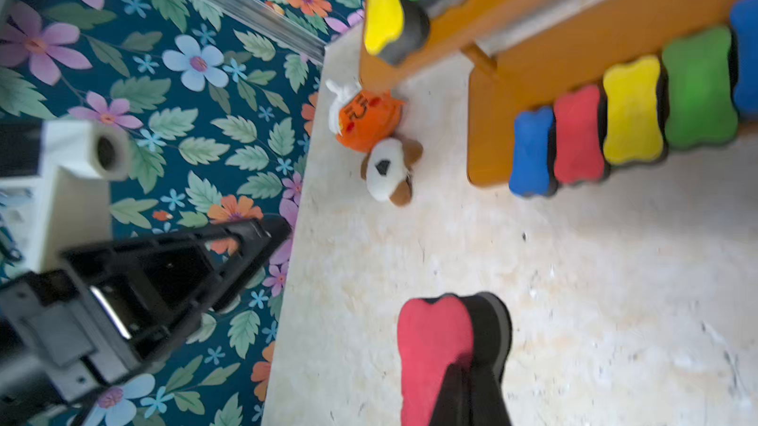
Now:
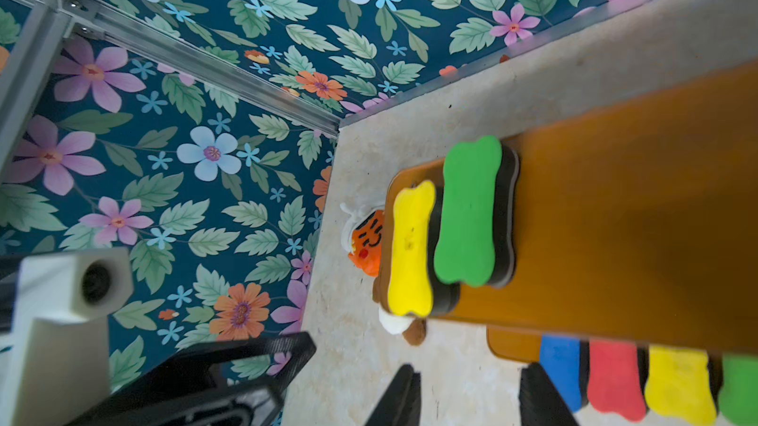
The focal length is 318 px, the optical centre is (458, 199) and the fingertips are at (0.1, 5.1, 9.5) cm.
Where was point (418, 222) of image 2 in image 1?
out of view
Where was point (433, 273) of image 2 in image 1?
out of view
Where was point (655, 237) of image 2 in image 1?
out of view
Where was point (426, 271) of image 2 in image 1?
out of view
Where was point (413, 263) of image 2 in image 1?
[386, 3]
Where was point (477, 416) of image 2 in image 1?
[459, 247]
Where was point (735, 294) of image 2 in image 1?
out of view
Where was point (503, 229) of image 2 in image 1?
out of view
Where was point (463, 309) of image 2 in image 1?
[434, 39]
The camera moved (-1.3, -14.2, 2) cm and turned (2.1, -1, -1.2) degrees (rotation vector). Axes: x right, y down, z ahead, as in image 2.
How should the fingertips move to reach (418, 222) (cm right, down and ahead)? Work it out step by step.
In image 1: out of view, so can't triangulate
Estimated depth ~ 18.6 cm
Right of the camera ~ -2.3 cm
Down from the camera ~ 1.2 cm
From the fingertips = (right, down, depth) - fingertips = (-2.3, 1.2, 18.6) - (0.1, 5.1, 9.5) = (-2.4, -3.9, 9.1) cm
Between the fingers? no
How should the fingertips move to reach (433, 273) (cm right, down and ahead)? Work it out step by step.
In image 1: out of view, so can't triangulate
Estimated depth ~ 17.3 cm
Right of the camera ~ -1.4 cm
Down from the camera ~ 3.8 cm
From the fingertips = (right, down, depth) - fingertips = (-1.4, 3.8, 17.3) - (0.1, 5.1, 9.5) = (-1.5, -1.3, 7.8) cm
Between the fingers? no
